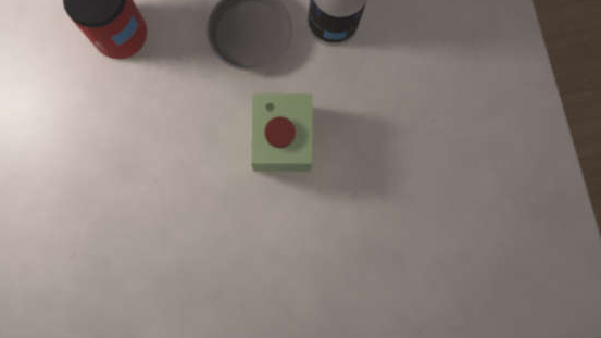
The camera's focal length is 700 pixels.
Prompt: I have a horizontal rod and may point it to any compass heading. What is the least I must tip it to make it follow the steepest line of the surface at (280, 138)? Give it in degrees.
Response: 0

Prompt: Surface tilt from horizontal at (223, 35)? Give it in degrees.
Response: 1

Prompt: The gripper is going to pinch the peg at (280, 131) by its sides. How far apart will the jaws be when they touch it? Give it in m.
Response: 0.03

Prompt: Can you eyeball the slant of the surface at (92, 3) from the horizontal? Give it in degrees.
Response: 0

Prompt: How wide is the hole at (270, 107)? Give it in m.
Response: 0.01

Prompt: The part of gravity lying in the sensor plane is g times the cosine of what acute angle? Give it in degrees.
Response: 83

